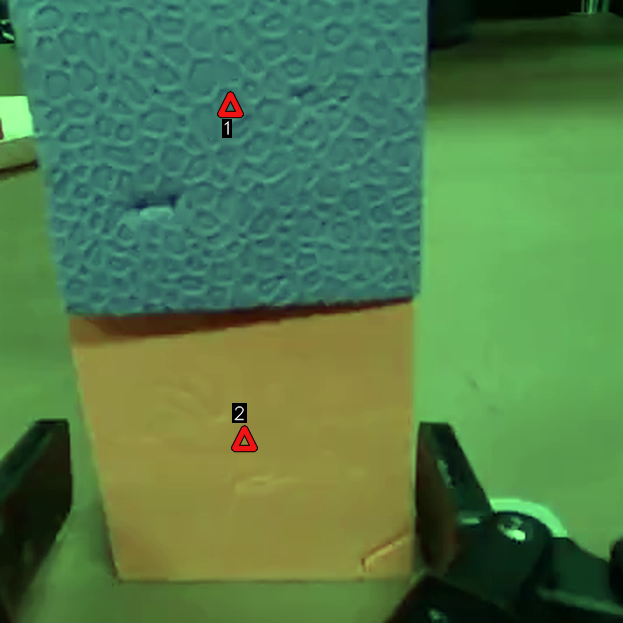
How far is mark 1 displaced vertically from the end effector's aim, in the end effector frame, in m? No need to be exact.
0.07 m up
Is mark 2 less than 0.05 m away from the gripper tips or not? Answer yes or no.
yes
